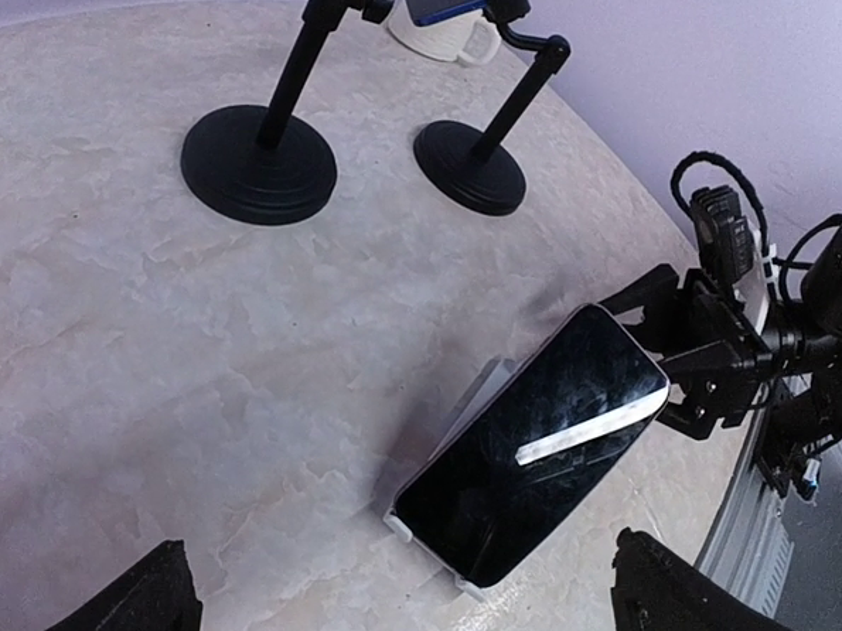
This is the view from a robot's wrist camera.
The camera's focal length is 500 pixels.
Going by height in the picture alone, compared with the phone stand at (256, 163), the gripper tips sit lower.
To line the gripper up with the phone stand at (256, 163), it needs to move 92 millimeters left.
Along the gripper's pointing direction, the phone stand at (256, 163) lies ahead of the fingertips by 261 millimeters.
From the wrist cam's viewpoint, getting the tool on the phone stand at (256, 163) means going up.
